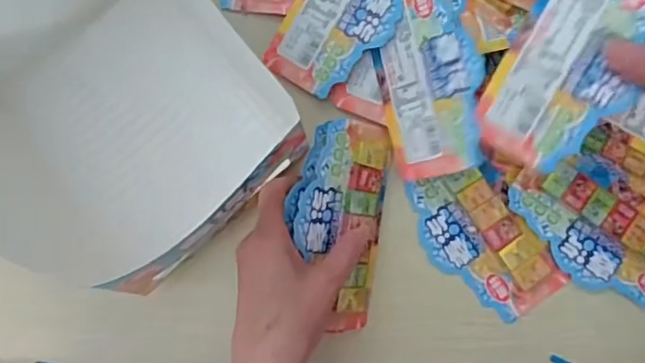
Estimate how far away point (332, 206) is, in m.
0.382
